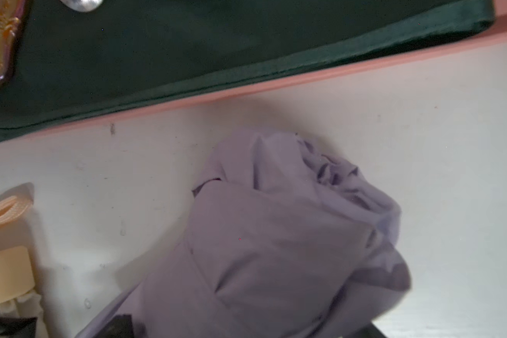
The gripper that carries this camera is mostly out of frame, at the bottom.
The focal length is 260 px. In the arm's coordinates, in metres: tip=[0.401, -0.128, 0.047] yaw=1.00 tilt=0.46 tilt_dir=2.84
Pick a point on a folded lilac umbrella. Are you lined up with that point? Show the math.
Folded lilac umbrella: at (274, 252)
Spot straight below the gripper: (239, 325)
Offset right in the image ≈ 0.013 m
Offset up in the image ≈ 0.032 m
Image right, in the arm's axes = (cos(yaw), sin(yaw)) = (cos(1.00), sin(1.00)) = (0.540, 0.841)
Image up, in the arm's axes = (-sin(yaw), cos(yaw)) = (-0.841, 0.540)
Move = offset right * image right + offset up * image up = 0.013 * (0.540, 0.841) + 0.032 * (-0.841, 0.540) = (-0.020, 0.028) m
New position = tip + move = (0.401, -0.128) + (-0.020, 0.028) = (0.381, -0.100) m
Length of the move = sqrt((-0.020)^2 + 0.028^2) = 0.034 m
Lined up (within 0.02 m)? 0.034 >= 0.02, so no
